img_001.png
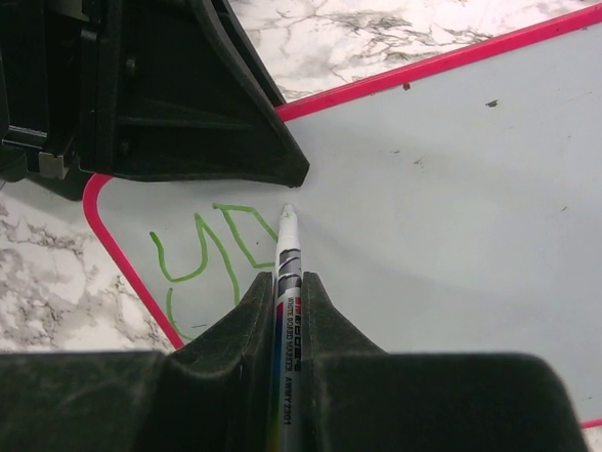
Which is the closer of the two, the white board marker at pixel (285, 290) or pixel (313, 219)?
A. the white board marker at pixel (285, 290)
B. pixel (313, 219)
A.
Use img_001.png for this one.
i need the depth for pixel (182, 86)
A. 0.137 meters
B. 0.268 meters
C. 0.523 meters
A.
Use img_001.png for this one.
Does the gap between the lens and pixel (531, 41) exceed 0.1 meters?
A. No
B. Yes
B.
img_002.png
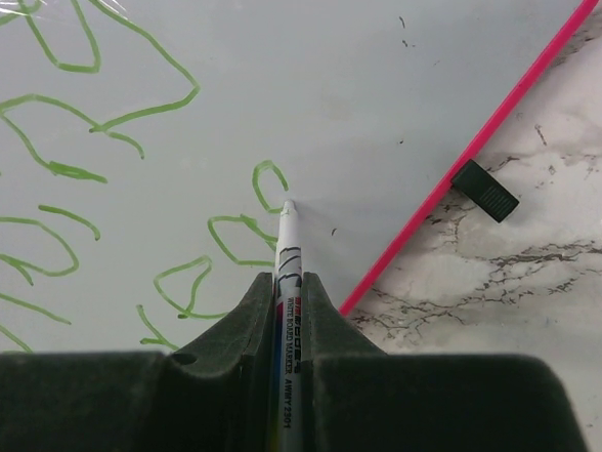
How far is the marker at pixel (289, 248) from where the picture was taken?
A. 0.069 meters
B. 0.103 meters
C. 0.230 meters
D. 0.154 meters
D.
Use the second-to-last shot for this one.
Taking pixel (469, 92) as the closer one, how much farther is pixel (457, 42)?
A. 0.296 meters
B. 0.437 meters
A.
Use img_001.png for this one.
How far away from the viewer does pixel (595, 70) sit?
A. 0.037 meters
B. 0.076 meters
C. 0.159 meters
C.
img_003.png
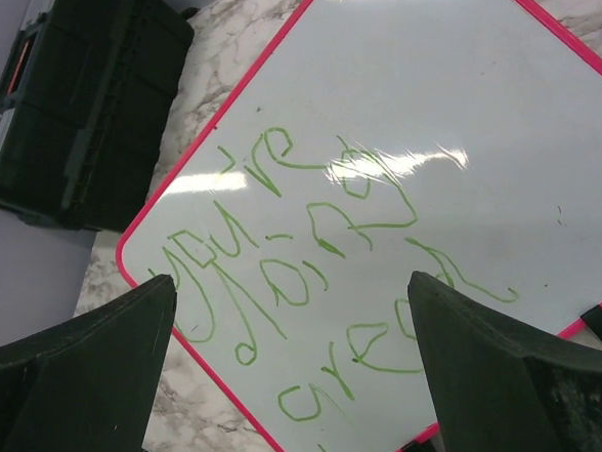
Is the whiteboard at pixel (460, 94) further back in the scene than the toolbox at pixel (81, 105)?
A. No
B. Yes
A.
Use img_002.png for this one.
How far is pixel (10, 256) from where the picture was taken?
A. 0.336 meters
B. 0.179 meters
B.
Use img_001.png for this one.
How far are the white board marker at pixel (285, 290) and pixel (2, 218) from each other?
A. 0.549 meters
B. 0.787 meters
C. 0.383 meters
A.
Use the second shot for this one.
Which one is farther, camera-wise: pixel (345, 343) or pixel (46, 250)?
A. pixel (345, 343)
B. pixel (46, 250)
B.
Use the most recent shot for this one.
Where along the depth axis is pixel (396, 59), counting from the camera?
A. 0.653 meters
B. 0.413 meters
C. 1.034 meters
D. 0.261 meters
D.
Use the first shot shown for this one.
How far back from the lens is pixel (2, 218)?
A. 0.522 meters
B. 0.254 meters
A.
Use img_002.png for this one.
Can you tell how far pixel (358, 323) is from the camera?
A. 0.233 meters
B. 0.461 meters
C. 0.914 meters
A.
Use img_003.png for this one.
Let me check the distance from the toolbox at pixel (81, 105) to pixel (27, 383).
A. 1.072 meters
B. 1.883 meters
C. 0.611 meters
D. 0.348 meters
C.
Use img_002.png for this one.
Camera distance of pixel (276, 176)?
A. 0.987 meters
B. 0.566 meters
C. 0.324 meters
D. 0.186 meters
D.
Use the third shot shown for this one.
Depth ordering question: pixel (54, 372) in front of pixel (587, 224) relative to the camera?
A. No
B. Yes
B.
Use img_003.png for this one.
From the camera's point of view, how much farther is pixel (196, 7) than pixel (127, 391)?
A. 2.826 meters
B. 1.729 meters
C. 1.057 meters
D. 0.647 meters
D.
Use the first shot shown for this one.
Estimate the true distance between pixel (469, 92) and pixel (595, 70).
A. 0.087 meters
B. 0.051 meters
B.
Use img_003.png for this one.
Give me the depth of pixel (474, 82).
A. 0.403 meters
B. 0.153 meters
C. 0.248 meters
C.
